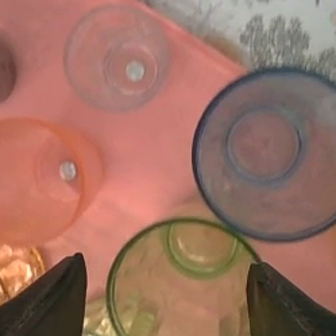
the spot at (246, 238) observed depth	10 inches
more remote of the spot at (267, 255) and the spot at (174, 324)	the spot at (267, 255)
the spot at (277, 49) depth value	15 inches
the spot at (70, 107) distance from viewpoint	16 inches
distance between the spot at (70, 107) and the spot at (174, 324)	8 inches
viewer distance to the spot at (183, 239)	10 inches
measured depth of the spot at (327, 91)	10 inches
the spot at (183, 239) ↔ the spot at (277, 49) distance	7 inches
